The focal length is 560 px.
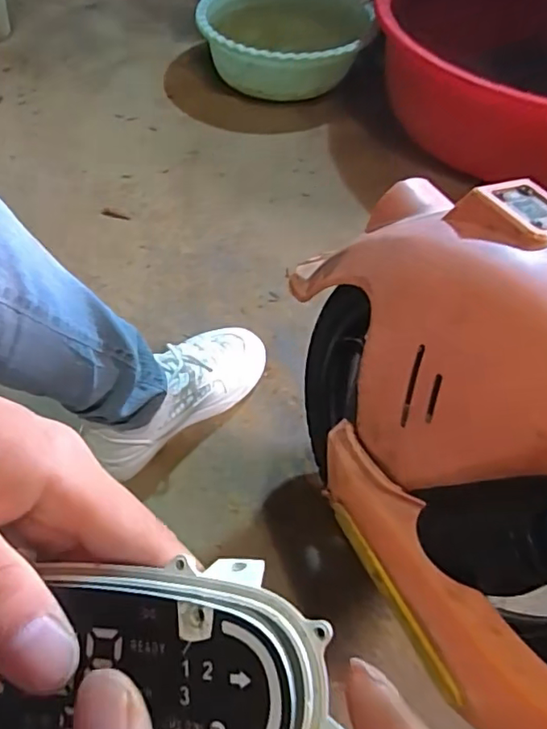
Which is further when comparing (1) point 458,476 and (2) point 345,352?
(2) point 345,352

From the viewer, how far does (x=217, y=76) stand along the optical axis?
1.25 meters

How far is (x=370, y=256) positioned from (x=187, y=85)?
995 mm

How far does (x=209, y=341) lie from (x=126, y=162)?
50.3 centimetres

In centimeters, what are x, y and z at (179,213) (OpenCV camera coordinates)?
(-18.4, -28.4, 98.4)

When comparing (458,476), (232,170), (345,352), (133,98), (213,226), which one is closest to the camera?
(458,476)

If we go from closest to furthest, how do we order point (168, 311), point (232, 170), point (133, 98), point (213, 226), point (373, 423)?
1. point (373, 423)
2. point (168, 311)
3. point (213, 226)
4. point (232, 170)
5. point (133, 98)

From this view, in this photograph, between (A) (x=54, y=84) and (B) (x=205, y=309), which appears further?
(A) (x=54, y=84)

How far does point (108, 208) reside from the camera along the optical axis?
95.9cm

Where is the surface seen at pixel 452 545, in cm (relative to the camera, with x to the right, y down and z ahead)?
(11.2, 11.8, 41.4)

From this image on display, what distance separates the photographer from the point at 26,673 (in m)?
0.14

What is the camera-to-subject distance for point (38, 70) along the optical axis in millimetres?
1269

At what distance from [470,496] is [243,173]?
849 mm

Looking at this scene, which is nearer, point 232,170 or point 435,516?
point 435,516

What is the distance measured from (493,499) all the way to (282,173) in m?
0.84

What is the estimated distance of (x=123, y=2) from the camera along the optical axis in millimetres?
1597

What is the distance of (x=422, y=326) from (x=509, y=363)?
0.215 ft

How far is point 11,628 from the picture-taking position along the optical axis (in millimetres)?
139

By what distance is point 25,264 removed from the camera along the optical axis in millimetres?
388

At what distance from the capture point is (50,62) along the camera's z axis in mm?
1289

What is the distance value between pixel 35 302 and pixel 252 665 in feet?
1.13

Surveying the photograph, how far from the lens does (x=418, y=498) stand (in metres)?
0.43

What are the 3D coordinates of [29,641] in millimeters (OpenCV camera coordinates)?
(-65, 71, 140)
